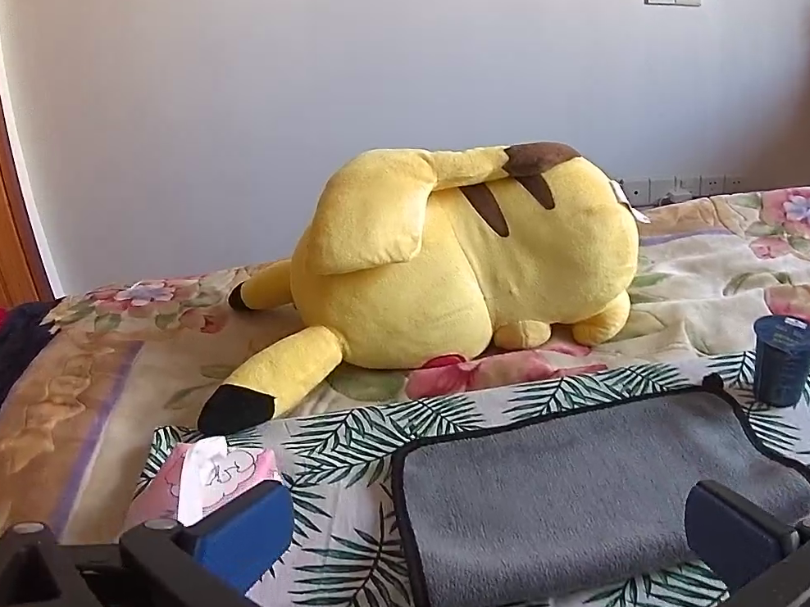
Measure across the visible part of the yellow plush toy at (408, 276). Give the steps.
Physical size ~ 22.4 cm
Endpoints: (377, 149), (429, 362)
Size in pixels = sqrt((429 - 377)**2 + (362 - 149)**2) = 219 px
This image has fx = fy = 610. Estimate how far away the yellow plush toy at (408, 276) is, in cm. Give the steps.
Distance = focal length * physical size / size in pixels = 610 * 22.4 / 219 = 62.4 cm
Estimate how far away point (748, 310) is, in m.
0.697
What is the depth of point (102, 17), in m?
1.179
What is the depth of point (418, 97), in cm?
145.2
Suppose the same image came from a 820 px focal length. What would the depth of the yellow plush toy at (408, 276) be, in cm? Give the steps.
Distance = focal length * physical size / size in pixels = 820 * 22.4 / 219 = 83.9 cm
